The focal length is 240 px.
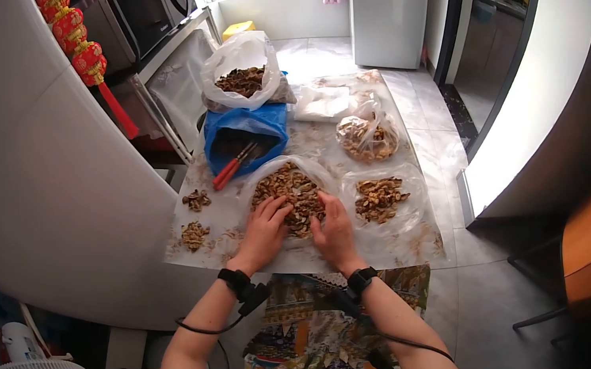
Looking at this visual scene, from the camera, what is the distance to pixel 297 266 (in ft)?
1.530

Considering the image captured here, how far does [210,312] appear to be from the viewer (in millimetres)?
332

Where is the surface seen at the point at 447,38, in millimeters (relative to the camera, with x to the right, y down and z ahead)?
(1055, -967, 1186)

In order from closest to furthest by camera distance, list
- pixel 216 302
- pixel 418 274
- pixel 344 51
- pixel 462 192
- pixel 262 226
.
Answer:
pixel 216 302
pixel 262 226
pixel 418 274
pixel 462 192
pixel 344 51

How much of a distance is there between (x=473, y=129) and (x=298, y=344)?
159.7 centimetres

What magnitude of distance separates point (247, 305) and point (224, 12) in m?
2.401

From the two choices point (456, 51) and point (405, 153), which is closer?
point (405, 153)

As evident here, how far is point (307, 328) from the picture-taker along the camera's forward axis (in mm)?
470

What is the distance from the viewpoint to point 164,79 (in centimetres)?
64.6

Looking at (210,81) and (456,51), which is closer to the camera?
(210,81)

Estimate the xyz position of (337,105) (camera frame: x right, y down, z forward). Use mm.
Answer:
(116, -215, 633)

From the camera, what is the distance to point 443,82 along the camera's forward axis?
147.3 centimetres

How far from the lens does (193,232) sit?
51.6 cm

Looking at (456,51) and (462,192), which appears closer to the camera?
(462,192)

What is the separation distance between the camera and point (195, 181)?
0.606 metres

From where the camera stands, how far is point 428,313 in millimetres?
785

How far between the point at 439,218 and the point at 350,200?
2.727 feet

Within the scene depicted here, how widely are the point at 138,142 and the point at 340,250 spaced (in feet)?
3.839

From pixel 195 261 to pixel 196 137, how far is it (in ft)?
1.607

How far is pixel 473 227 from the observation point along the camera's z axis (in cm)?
97.6

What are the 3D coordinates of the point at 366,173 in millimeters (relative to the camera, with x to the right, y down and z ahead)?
(143, -22, 475)

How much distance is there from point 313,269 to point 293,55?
1896 mm

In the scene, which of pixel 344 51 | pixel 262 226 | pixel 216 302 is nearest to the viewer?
pixel 216 302
